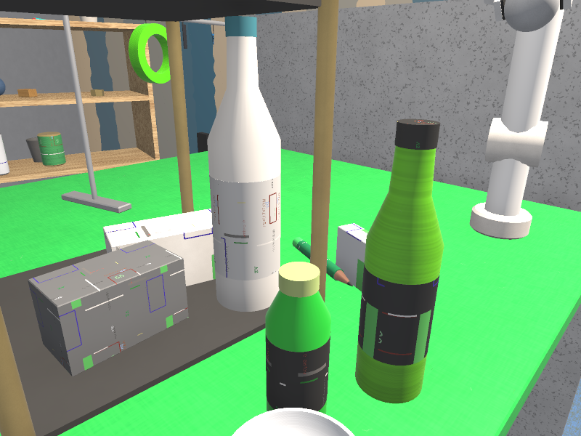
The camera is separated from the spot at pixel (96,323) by 379 millimetres.
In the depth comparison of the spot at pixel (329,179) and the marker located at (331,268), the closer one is the spot at pixel (329,179).
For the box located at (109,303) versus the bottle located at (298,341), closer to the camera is the bottle.
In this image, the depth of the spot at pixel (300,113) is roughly 1235 millimetres.
